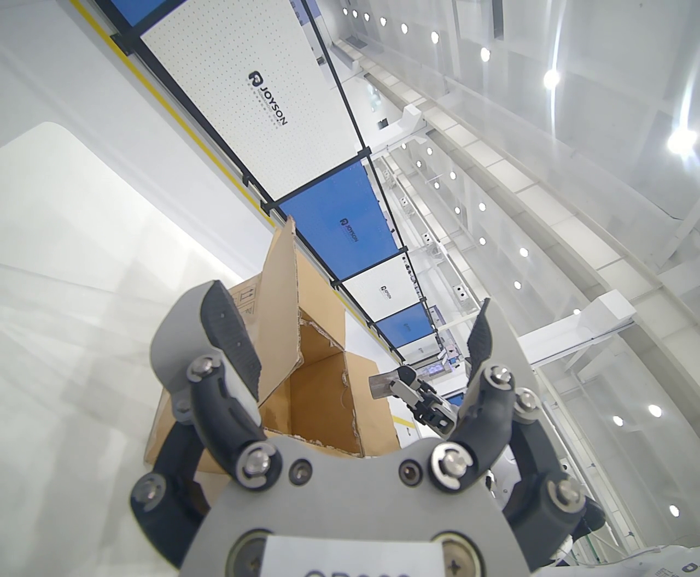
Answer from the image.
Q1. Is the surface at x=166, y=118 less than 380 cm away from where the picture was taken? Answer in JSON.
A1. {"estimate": true}

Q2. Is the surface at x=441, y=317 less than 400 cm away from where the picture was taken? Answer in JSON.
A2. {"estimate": false}

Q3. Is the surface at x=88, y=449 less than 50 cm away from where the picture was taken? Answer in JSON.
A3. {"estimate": true}

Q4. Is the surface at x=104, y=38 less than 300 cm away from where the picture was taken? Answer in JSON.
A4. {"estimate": true}

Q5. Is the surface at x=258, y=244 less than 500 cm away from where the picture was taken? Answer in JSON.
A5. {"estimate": true}

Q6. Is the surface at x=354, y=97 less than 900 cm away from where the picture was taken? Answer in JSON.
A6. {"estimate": true}

